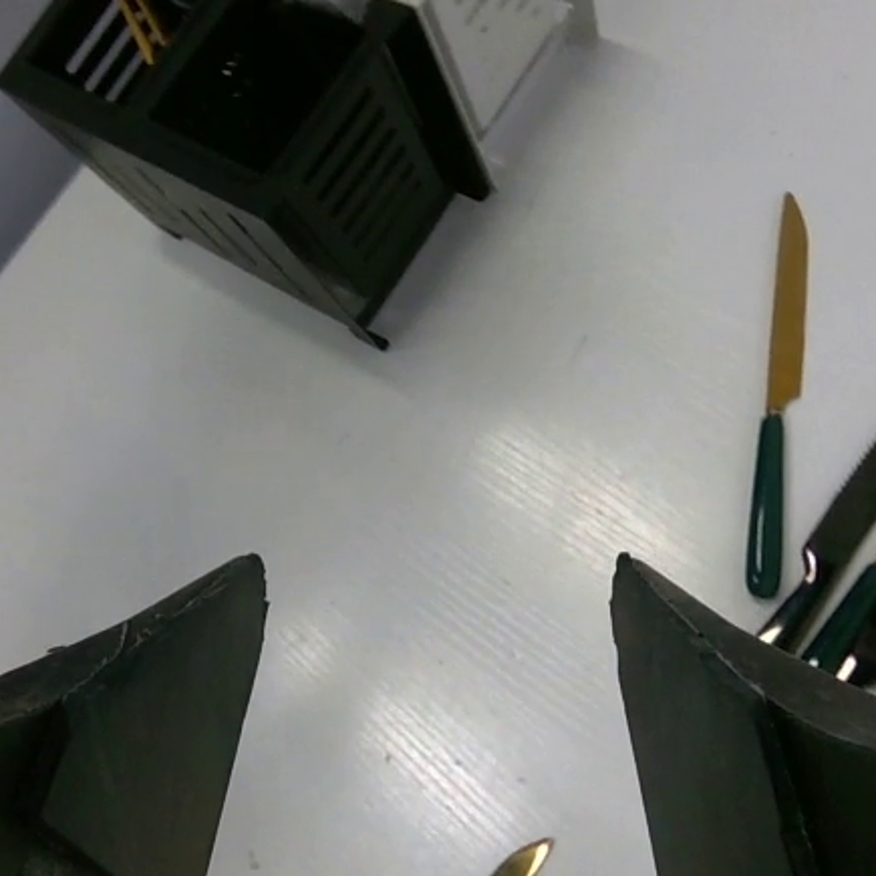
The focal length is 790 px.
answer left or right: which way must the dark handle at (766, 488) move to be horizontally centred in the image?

left

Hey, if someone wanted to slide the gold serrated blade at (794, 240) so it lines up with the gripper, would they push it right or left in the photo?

left

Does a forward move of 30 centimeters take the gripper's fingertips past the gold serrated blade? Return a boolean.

true

